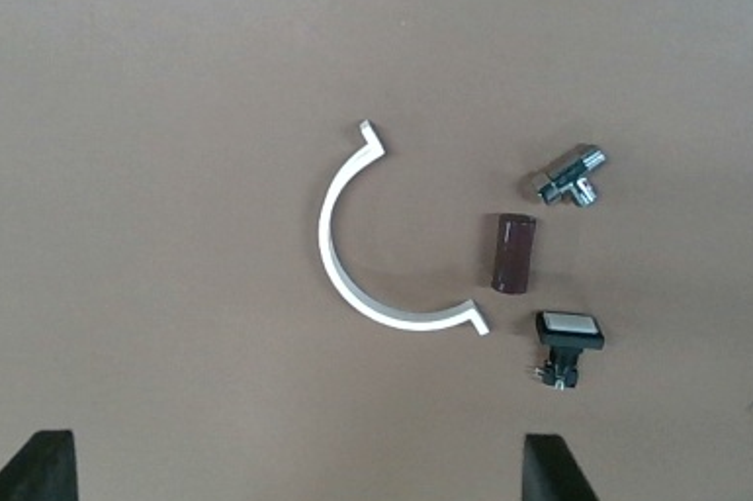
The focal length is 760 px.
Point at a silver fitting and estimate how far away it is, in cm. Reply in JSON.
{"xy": [564, 181], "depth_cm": 59.5}
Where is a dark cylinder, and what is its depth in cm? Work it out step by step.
Location: (517, 229)
Opposite edges: (508, 293), (518, 213)
Apparent size = √((518 − 508)² + (293 − 213)²) = 81 px
True size ≈ 6.5 cm
Distance from the camera = focal length × true size ÷ apparent size = 760 × 6.5 ÷ 81 = 61.0 cm
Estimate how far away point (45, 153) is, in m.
0.637
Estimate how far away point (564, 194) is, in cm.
60.3
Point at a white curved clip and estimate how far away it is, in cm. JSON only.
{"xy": [460, 314], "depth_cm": 61.9}
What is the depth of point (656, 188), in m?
0.612
